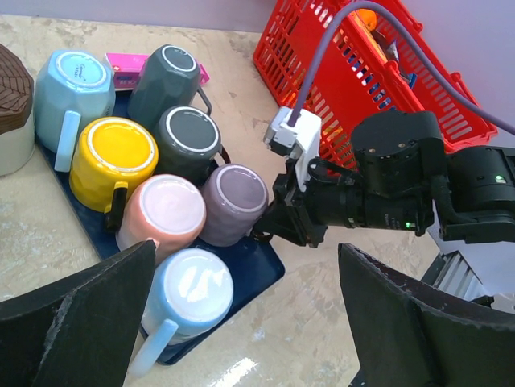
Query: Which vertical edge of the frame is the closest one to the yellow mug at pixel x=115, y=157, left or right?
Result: Left.
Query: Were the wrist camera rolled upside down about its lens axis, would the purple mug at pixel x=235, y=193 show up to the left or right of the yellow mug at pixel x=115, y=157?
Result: Left.
